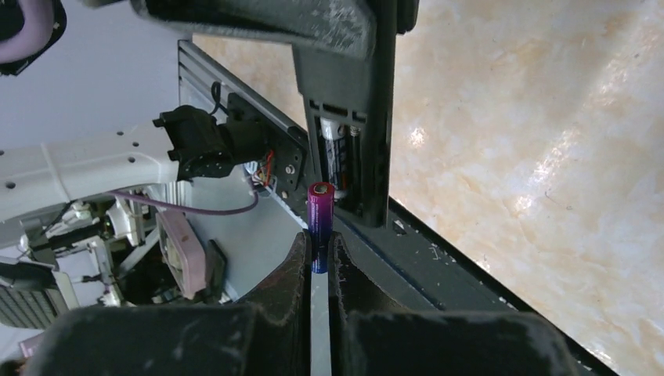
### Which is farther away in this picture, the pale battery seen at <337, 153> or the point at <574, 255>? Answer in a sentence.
In terms of distance to the camera, between the pale battery seen at <337, 153> and the point at <574, 255> the larger belongs to the point at <574, 255>.

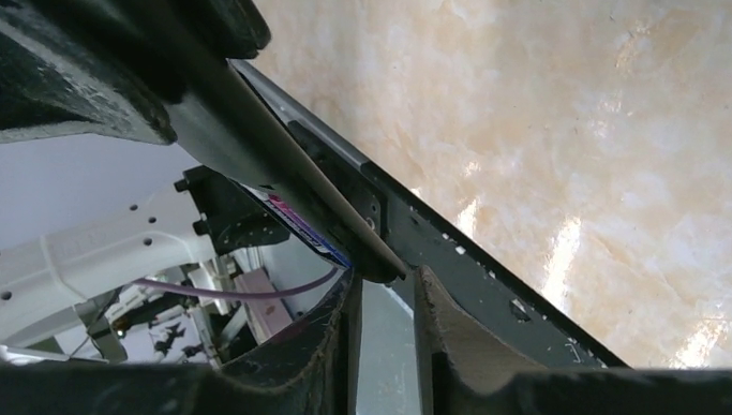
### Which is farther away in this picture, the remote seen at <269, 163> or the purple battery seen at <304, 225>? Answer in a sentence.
In terms of distance to the camera, between the remote seen at <269, 163> and the purple battery seen at <304, 225> the larger belongs to the purple battery.

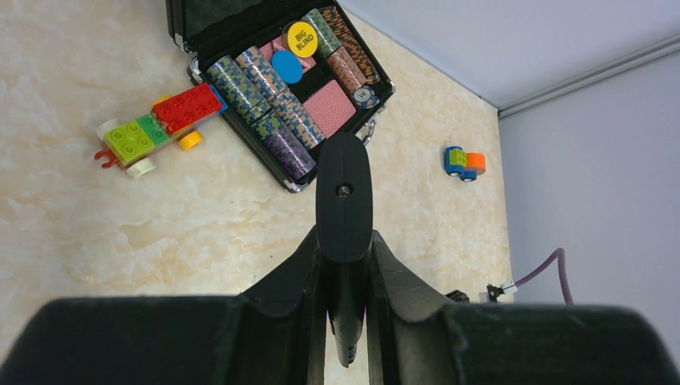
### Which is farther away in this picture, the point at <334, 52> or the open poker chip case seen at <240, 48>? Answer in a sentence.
In terms of distance to the camera, between the point at <334, 52> and the open poker chip case seen at <240, 48> the larger belongs to the point at <334, 52>.

